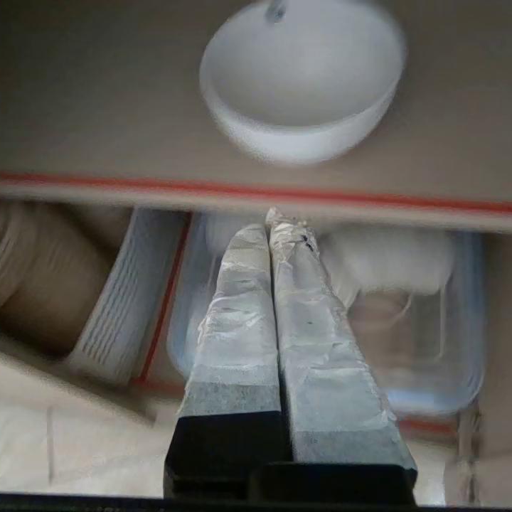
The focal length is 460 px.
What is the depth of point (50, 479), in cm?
72.6
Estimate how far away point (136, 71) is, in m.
0.387
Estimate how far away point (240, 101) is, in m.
0.302
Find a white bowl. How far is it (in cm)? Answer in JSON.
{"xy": [303, 61], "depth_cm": 32.8}
